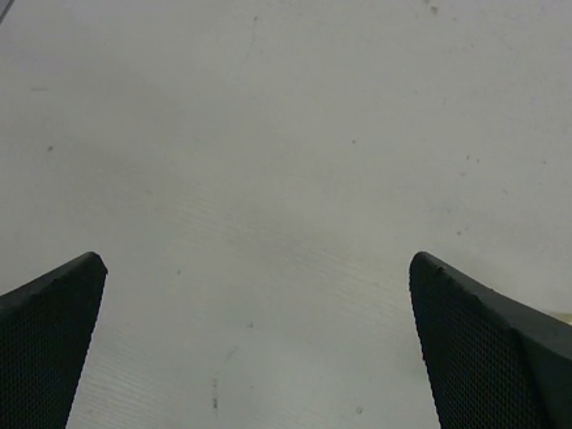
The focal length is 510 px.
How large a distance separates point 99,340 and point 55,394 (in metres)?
0.24

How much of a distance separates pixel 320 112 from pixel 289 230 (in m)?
0.09

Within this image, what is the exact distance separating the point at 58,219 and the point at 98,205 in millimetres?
29

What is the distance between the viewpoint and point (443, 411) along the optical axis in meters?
0.12

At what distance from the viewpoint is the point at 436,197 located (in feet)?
1.23

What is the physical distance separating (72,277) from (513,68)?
0.38 meters

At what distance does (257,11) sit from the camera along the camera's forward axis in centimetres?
39.2

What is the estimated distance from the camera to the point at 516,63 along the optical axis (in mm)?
400

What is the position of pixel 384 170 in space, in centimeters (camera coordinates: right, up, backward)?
(7.2, 3.3, -37.6)

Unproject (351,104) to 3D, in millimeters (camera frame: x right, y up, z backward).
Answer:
(50, 83, -383)

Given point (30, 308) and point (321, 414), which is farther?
point (321, 414)

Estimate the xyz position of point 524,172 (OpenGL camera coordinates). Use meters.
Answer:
(0.179, 0.032, -0.384)

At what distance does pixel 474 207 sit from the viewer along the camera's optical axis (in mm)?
376

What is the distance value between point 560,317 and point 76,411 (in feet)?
1.10

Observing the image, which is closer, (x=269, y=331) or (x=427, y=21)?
(x=269, y=331)

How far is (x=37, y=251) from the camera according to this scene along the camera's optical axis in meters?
0.35

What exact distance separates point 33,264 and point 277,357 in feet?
0.59

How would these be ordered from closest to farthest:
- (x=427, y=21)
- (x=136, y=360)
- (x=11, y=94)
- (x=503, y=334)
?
(x=503, y=334), (x=136, y=360), (x=11, y=94), (x=427, y=21)

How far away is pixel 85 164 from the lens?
1.187ft

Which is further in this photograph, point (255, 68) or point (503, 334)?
point (255, 68)

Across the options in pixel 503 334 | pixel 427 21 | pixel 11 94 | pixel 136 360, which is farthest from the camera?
pixel 427 21

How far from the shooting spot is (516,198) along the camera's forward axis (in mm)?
379

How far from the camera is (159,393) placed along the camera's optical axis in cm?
33.8
